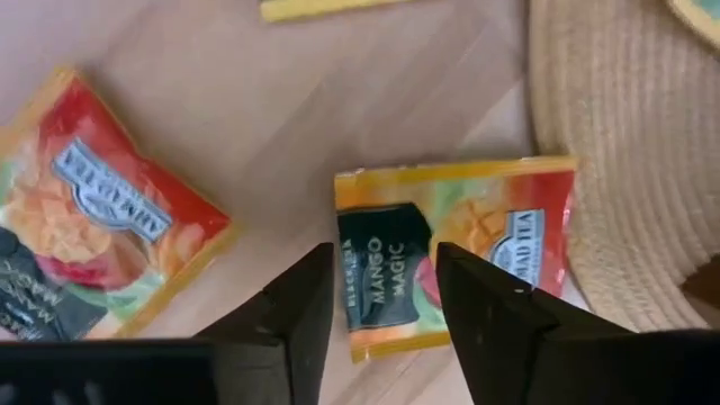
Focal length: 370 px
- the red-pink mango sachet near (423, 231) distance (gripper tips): 14 millimeters
